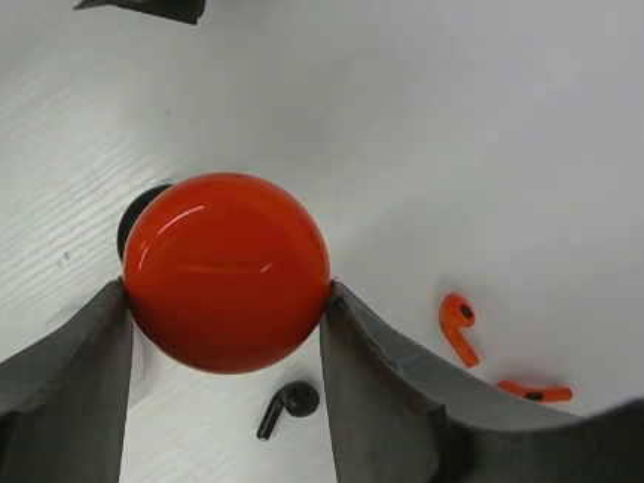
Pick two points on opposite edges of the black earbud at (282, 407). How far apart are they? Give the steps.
Real size ~ 2.7 cm
Edge pixels: (262, 420), (315, 389)
Apparent size = sqrt((315 - 262)**2 + (420 - 389)**2) = 61 px
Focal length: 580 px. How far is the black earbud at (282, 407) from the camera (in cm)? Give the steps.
Distance = focal length * real size / apparent size = 580 * 2.7 / 61 = 25.7 cm
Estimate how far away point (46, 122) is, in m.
0.27
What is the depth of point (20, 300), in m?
0.27
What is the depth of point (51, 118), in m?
0.27
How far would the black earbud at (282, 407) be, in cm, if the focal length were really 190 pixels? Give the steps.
Distance = focal length * real size / apparent size = 190 * 2.7 / 61 = 8.4 cm
